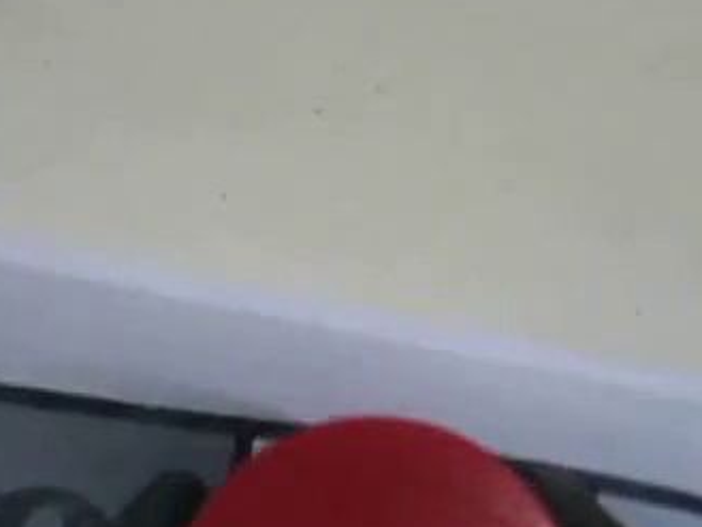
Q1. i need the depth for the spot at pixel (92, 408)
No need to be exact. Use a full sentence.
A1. The spot at pixel (92, 408) lies at roughly 14 cm from the camera.

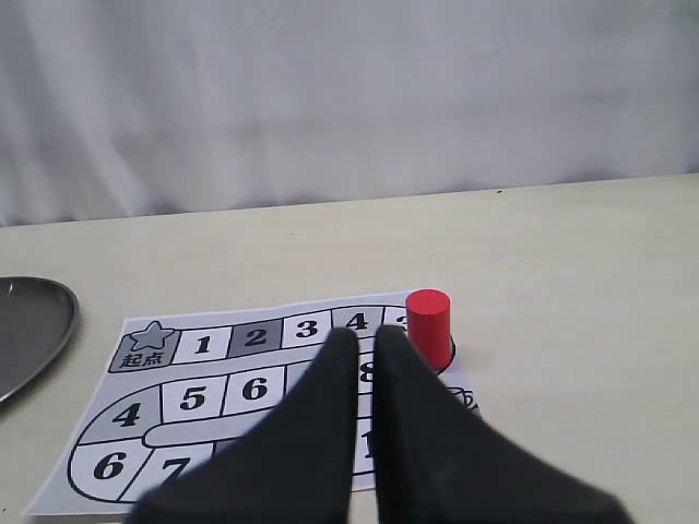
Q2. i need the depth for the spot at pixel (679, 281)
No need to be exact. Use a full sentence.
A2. The spot at pixel (679, 281) lies at roughly 50 cm from the camera.

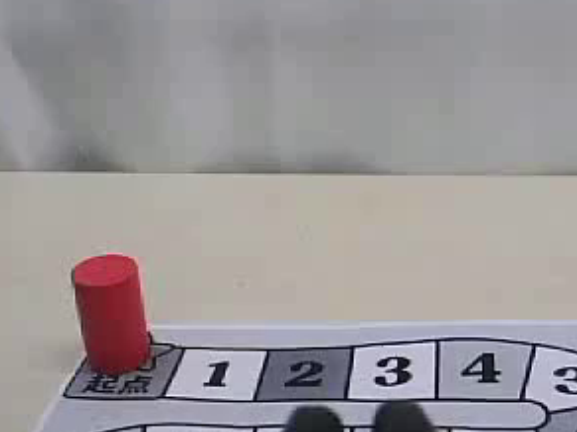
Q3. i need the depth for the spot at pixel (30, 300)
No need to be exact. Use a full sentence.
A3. The spot at pixel (30, 300) lies at roughly 59 cm from the camera.

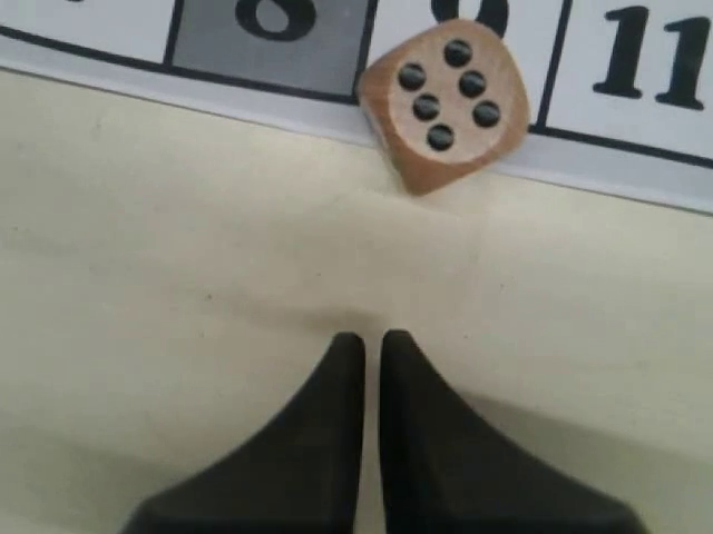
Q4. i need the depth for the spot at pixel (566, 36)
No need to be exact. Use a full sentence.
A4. The spot at pixel (566, 36) lies at roughly 13 cm from the camera.

